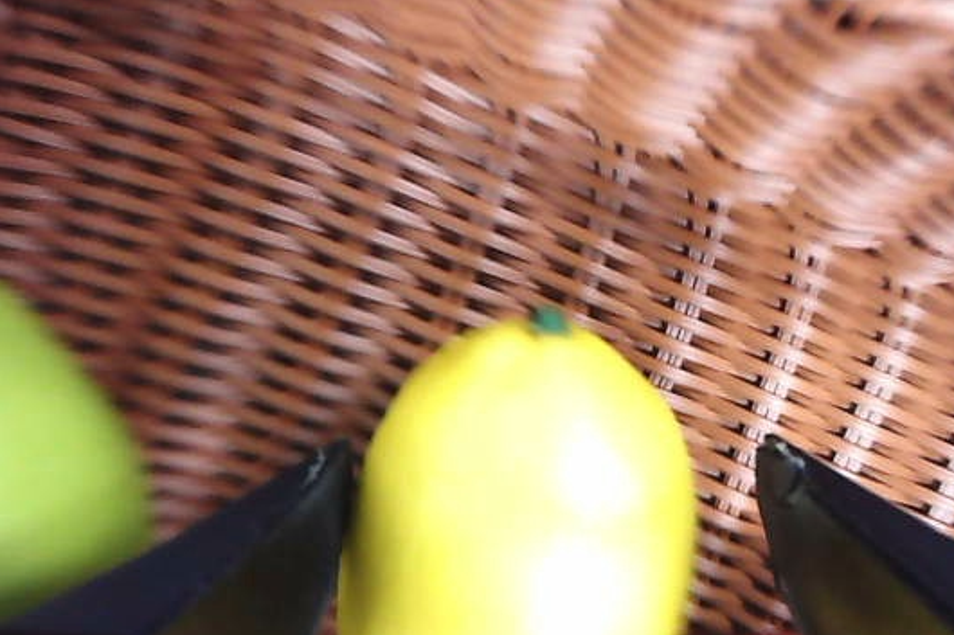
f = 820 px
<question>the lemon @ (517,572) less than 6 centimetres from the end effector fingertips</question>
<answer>Yes.</answer>
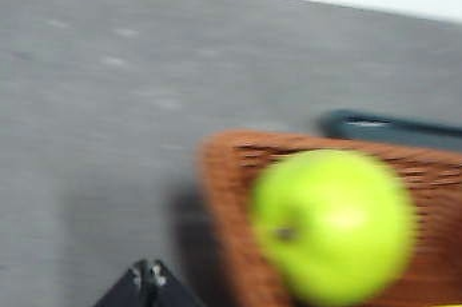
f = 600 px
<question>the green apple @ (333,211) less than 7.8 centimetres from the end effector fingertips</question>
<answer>No.</answer>
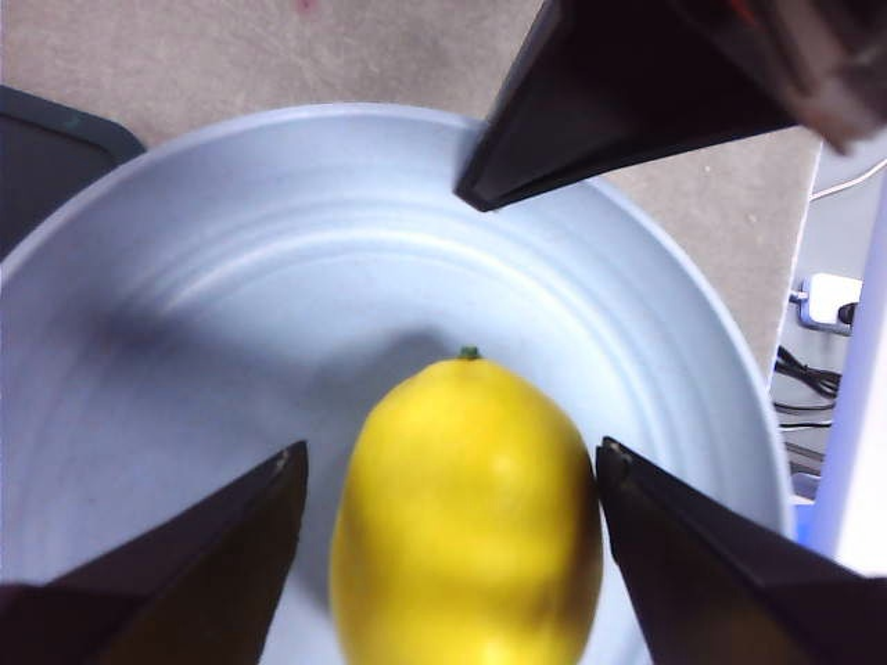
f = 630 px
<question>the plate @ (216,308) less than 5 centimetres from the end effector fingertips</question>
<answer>No.</answer>
